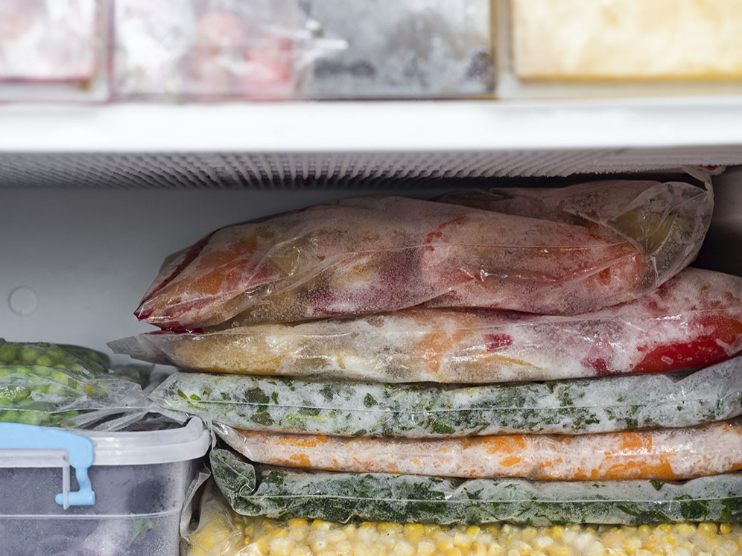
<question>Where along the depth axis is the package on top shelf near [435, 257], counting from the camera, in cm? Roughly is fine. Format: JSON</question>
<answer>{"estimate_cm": 46}</answer>
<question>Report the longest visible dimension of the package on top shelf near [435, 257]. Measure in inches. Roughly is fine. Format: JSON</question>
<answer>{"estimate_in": 10}</answer>
